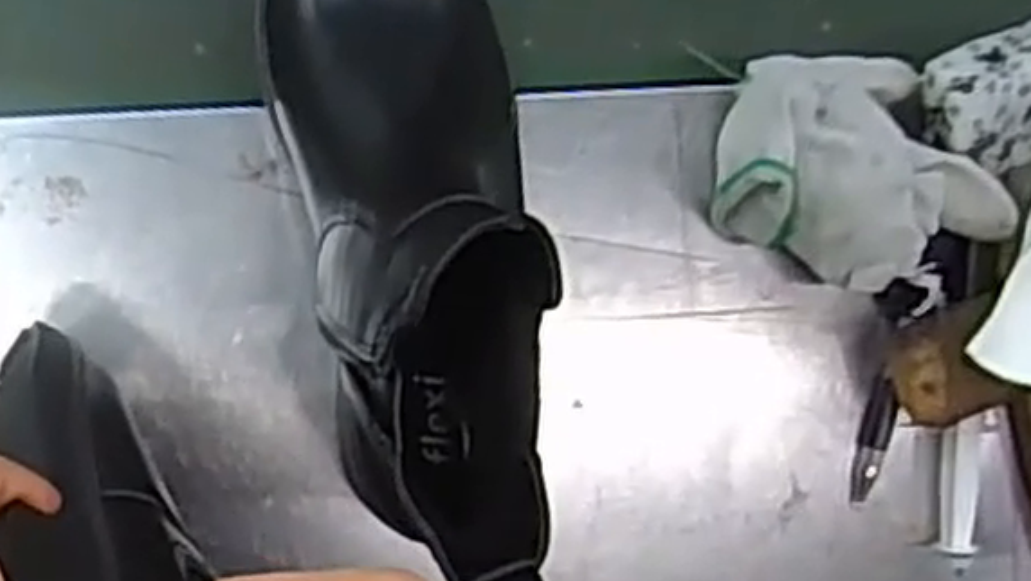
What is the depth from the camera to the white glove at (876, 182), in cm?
51.6
